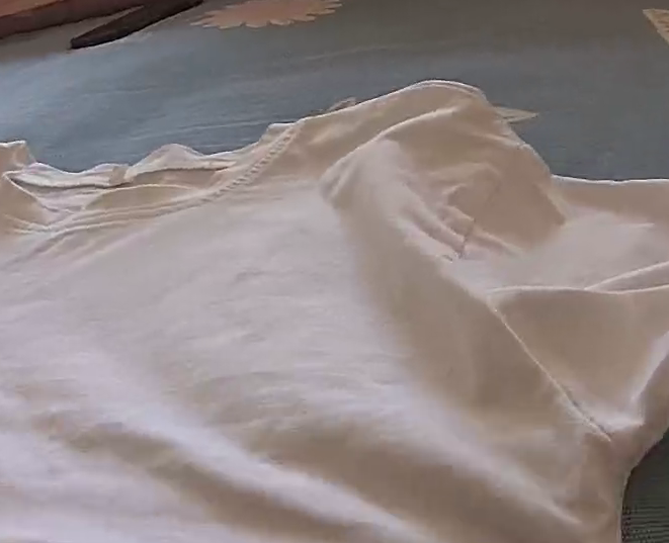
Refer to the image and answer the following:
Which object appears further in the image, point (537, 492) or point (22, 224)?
point (22, 224)

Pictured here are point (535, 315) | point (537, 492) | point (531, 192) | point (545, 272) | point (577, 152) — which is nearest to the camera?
point (537, 492)

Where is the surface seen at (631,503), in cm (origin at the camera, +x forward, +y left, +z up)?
(16.2, -7.1, -5.3)

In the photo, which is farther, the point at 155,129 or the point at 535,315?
the point at 155,129

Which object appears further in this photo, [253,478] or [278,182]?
[278,182]

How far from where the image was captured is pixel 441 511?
0.540ft

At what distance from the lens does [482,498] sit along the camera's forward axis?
0.17 metres

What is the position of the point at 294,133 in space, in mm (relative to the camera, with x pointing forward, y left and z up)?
(381, 20, 71)

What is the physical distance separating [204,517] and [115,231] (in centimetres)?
18.9

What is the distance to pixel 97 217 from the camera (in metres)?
0.35

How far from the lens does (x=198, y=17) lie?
75.7cm

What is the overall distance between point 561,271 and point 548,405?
0.07 meters

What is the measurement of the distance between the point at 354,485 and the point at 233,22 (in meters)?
0.61

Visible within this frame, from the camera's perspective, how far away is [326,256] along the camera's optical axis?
27.9 cm

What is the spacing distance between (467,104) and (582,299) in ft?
0.41

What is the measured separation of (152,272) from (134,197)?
0.257 ft

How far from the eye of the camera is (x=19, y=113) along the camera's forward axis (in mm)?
551

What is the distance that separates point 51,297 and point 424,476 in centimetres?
18.5

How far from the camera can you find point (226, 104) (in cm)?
47.3

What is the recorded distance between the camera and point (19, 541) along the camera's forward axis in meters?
0.17

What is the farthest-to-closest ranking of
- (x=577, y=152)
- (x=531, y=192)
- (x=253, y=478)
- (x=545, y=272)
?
(x=577, y=152) > (x=531, y=192) > (x=545, y=272) > (x=253, y=478)

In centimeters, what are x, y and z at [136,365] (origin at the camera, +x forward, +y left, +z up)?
(23.9, 6.5, -3.0)

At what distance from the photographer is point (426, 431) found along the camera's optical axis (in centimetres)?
18.6
